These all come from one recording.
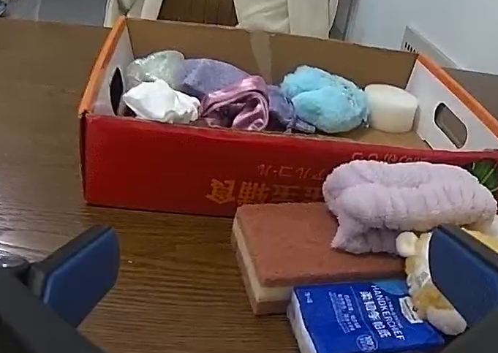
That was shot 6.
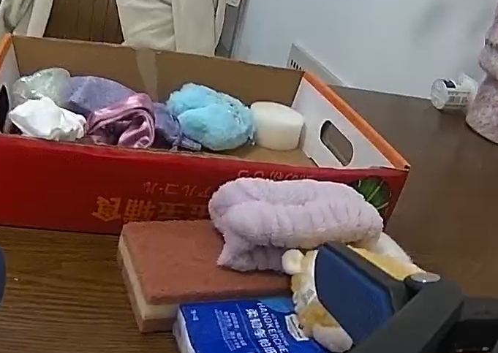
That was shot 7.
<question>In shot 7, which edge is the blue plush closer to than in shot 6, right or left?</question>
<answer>left</answer>
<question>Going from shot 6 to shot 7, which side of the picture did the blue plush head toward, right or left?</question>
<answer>left</answer>
